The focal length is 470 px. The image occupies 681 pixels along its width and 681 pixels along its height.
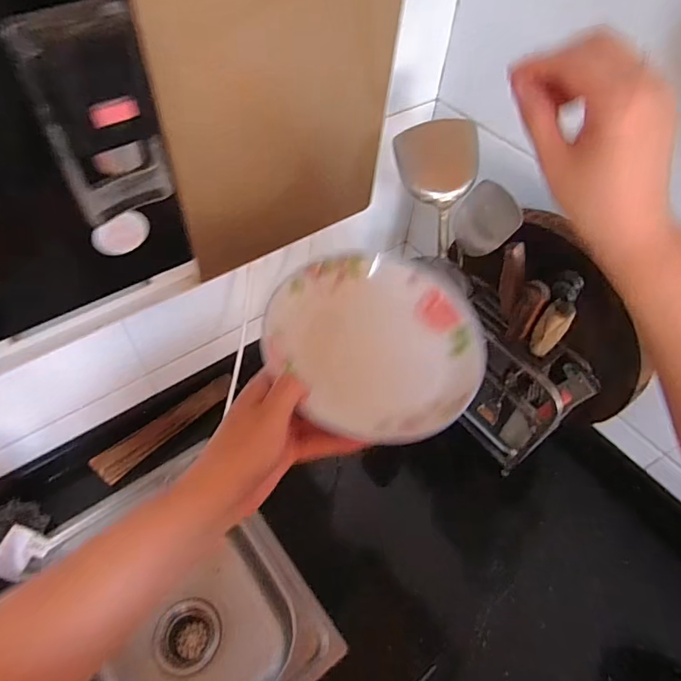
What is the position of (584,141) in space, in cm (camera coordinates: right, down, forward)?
(14.1, -11.5, 27.0)

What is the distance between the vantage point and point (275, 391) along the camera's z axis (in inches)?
12.80

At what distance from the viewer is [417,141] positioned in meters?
0.693

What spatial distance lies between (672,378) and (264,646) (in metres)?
0.783

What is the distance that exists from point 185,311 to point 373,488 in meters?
0.687

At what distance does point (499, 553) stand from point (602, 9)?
0.969m

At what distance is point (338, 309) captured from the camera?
1.385ft

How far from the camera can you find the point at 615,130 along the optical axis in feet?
0.839

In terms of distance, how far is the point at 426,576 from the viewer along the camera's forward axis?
1104mm

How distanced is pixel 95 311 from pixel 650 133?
0.400 metres

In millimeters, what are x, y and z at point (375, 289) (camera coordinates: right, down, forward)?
(32, -47, 430)

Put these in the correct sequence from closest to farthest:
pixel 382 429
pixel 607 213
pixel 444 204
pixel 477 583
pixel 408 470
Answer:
pixel 607 213 < pixel 382 429 < pixel 444 204 < pixel 477 583 < pixel 408 470

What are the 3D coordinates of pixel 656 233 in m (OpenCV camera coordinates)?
(0.177, -0.060, 0.262)

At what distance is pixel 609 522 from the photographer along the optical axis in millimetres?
831

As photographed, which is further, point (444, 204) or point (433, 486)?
point (433, 486)

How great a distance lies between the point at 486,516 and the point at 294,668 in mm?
556

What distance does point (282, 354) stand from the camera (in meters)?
0.371

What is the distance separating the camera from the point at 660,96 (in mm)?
250

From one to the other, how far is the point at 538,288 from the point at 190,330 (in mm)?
543

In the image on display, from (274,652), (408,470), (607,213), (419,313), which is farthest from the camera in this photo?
(408,470)

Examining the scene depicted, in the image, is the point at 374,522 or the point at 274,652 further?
the point at 374,522

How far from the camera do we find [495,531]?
1028mm

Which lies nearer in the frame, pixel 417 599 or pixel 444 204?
pixel 444 204
